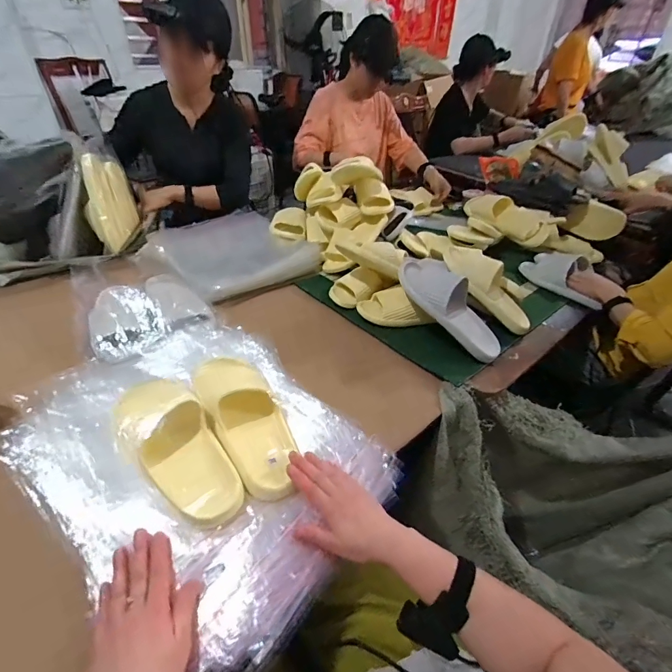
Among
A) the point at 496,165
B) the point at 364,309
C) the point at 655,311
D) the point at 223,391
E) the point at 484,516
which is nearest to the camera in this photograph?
the point at 223,391

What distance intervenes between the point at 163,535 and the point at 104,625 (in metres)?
0.093

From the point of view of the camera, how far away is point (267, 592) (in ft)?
1.395

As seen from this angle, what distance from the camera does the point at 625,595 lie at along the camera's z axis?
642 mm

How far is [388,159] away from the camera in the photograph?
1851mm

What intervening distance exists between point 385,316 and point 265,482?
0.474 meters

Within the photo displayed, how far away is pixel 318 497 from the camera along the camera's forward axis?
49.5cm

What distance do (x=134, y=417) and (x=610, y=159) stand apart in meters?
1.885

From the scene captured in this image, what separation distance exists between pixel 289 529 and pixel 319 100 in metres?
1.651

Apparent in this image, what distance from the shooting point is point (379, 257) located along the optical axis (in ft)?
2.903

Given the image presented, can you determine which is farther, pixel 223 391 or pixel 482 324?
pixel 482 324

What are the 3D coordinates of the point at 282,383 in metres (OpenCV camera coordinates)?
(-0.091, 0.083, 0.650)

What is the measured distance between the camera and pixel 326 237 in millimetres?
1144

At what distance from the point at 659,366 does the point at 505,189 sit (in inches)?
36.05

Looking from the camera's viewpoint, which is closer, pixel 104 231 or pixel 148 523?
pixel 148 523

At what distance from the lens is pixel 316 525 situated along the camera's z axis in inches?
18.75

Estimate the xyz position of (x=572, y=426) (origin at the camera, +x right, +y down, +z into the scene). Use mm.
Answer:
(497, 191, 753)

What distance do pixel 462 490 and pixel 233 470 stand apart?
17.60 inches

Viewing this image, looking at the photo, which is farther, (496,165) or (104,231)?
(496,165)

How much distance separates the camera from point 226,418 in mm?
544

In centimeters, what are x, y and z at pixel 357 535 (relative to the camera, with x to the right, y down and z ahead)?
(2.8, 25.0, 46.1)

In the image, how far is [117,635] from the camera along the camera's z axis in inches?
14.92

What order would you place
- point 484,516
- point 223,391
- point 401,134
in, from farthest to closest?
point 401,134 > point 484,516 > point 223,391
